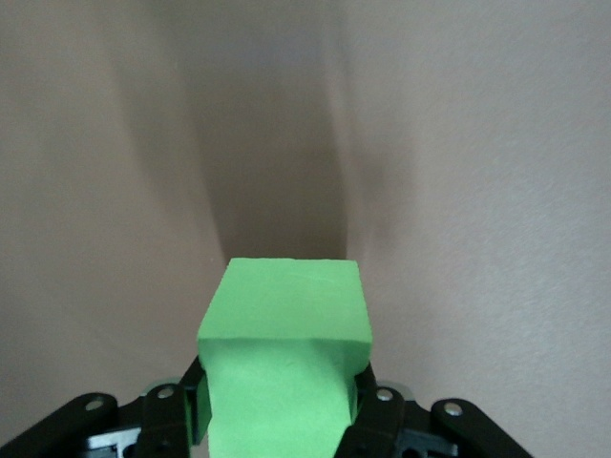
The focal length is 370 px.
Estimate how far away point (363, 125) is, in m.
0.173
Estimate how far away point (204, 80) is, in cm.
18.6
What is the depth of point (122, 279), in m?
0.243
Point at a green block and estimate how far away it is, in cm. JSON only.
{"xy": [284, 333], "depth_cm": 12.3}
